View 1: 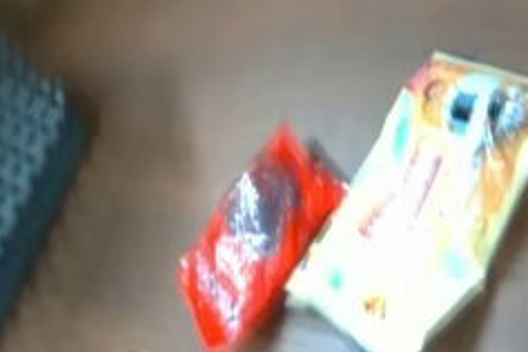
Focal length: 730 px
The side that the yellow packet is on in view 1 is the right.
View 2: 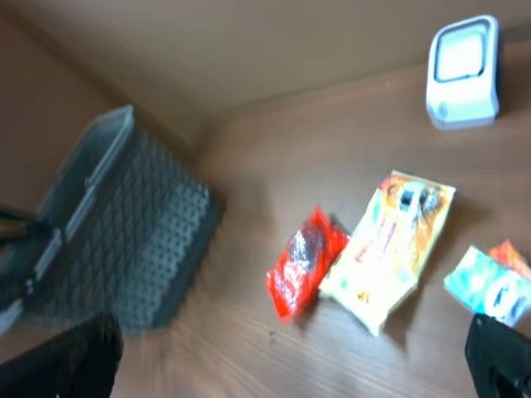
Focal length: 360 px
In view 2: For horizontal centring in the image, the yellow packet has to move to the left.
